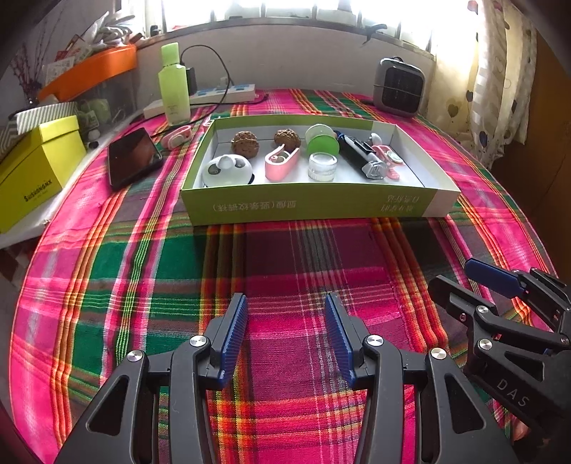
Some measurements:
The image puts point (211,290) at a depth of 132 millimeters.
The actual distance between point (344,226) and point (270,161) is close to 86 millimeters.
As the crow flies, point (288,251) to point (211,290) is 58 millimeters.
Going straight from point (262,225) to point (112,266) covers 131 millimeters.
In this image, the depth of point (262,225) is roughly 166 millimeters.
